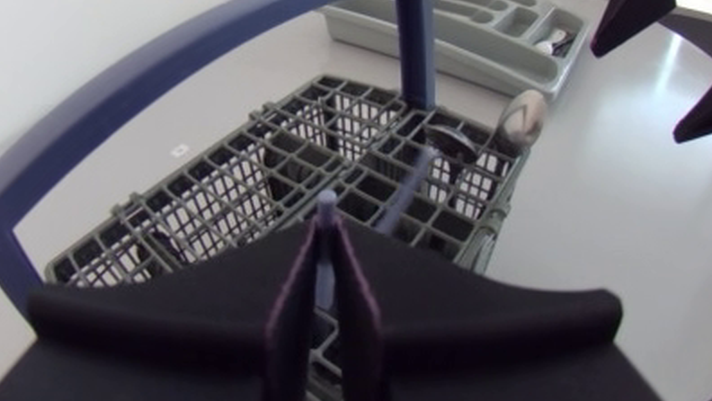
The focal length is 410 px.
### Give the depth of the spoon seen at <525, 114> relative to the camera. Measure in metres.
0.194 m

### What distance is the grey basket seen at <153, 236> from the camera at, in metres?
0.177 m

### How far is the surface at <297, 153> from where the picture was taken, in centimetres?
21.0 cm

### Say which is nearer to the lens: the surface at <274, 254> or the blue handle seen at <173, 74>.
the surface at <274, 254>

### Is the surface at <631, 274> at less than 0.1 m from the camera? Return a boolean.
false

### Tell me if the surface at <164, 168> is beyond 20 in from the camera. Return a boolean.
false

